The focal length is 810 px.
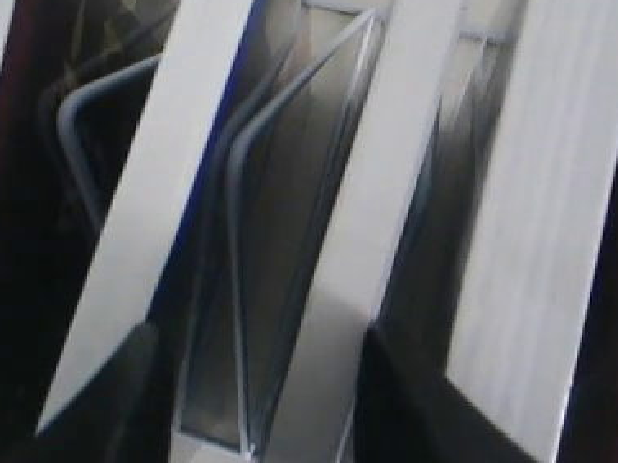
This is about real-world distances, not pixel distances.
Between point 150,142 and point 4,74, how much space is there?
3.1 centimetres

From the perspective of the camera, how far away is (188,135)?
136 millimetres

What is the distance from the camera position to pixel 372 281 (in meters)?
0.13

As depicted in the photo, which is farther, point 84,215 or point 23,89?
point 84,215

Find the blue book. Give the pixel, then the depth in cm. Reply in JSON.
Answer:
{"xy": [196, 127], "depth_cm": 13.6}

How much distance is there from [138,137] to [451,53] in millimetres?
54

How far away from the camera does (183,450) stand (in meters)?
0.33

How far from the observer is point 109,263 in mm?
135

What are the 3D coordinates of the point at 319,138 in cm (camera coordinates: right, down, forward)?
(0.5, -4.0, 34.7)

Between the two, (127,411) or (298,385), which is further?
(298,385)

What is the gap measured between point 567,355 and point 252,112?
0.278ft

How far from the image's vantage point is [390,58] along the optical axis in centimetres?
13.2

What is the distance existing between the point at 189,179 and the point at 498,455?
0.07 metres

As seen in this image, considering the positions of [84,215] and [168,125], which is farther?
[84,215]

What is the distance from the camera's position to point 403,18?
0.13 meters

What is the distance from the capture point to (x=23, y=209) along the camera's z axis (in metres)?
0.16

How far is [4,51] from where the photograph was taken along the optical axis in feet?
0.46

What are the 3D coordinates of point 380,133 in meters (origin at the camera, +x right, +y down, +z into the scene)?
(0.012, -0.016, 0.130)
